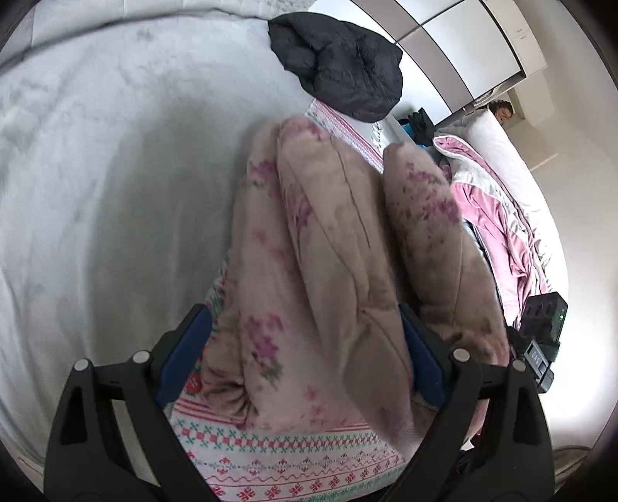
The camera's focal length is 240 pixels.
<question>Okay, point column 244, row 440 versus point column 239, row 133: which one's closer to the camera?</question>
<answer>point column 244, row 440</answer>
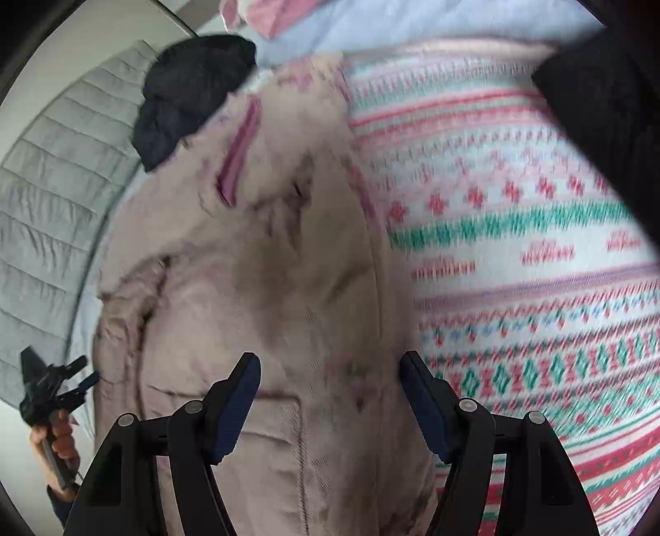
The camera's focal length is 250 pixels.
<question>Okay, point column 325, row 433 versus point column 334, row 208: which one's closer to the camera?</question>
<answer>point column 325, row 433</answer>
